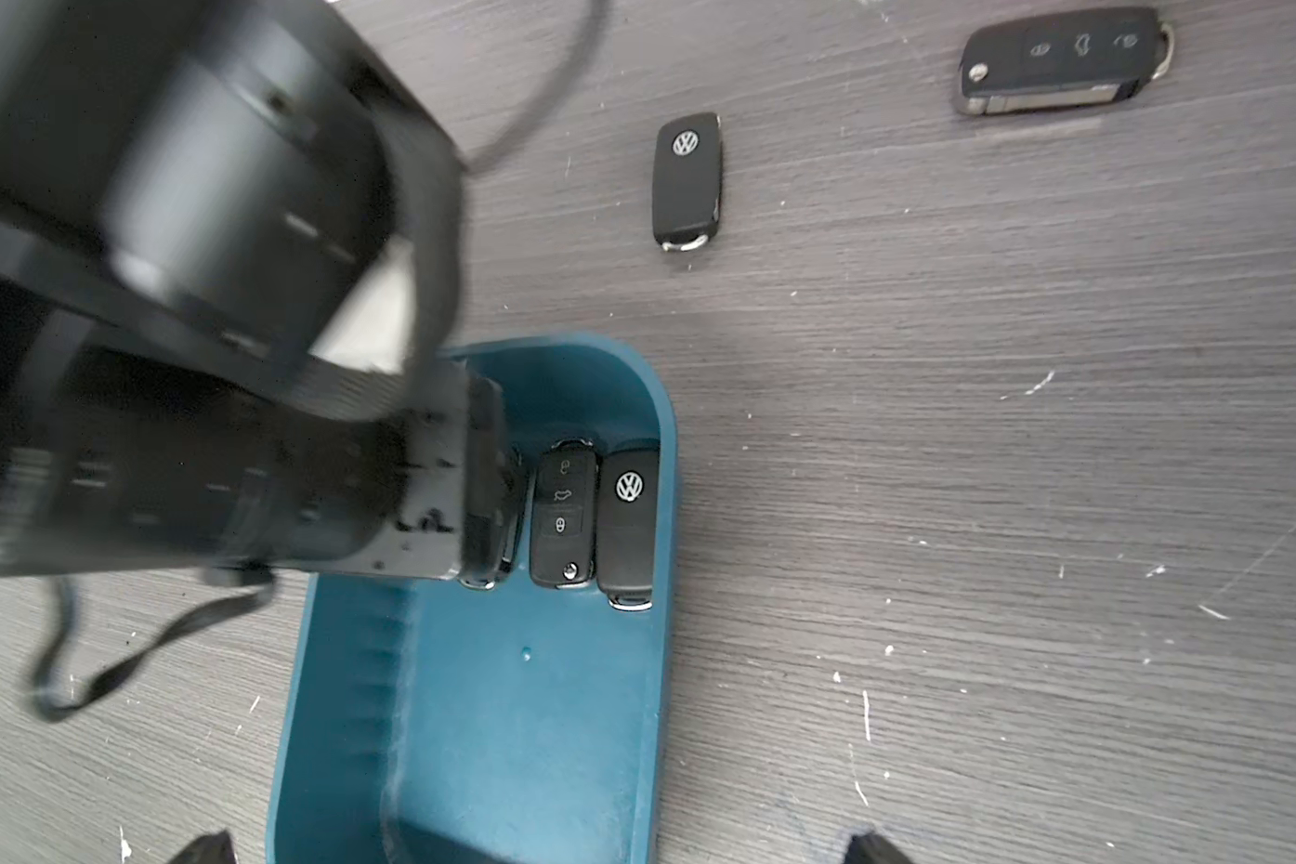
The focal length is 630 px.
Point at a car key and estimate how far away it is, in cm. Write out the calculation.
Position in the image: (1088, 56)
Edge pixels: (1060, 13), (1069, 106)
Apparent span = sqrt((1069 - 1060)**2 + (106 - 13)**2) = 93 px
True span ~ 3.7 cm
Depth = focal length * true span / apparent span = 630 * 3.7 / 93 = 25.1 cm
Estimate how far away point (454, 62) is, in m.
0.446
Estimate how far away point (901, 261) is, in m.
0.276
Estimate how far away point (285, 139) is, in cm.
9.8
